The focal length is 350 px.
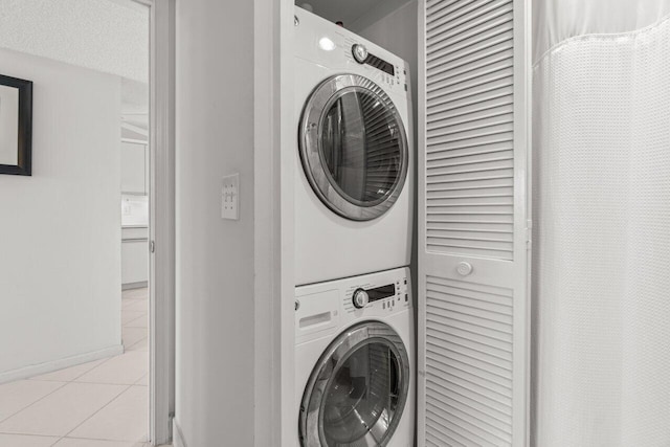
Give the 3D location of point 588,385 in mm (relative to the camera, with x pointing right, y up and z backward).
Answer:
(741, -473, -1024)

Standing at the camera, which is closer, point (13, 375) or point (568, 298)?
point (568, 298)

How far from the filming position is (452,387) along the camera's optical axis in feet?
4.06

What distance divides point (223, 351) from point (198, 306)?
0.31 m

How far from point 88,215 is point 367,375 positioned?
2.45 m

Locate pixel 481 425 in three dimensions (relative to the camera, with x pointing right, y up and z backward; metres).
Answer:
(0.48, -0.67, -1.16)

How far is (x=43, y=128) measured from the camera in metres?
2.40

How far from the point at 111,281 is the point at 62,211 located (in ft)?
2.02

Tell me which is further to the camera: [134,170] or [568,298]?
[134,170]

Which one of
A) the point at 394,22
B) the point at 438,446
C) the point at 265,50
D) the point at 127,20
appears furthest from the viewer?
the point at 127,20

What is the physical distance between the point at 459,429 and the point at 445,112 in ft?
3.66

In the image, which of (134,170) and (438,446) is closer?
(438,446)

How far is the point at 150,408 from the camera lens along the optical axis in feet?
5.72

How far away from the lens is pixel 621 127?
998mm

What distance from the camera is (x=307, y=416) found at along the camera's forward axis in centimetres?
101

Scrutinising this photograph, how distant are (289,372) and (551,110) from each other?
1076mm

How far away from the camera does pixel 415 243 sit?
4.99 feet

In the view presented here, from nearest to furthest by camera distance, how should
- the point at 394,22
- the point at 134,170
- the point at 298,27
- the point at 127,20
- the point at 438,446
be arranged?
the point at 298,27 → the point at 438,446 → the point at 394,22 → the point at 127,20 → the point at 134,170

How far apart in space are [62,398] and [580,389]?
104 inches

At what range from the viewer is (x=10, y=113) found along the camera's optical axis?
2256 mm

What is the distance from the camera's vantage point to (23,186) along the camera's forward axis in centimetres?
234

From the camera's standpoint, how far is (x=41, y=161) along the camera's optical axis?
2395mm

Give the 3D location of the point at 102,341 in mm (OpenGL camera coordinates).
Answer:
(-1775, -901, -2676)
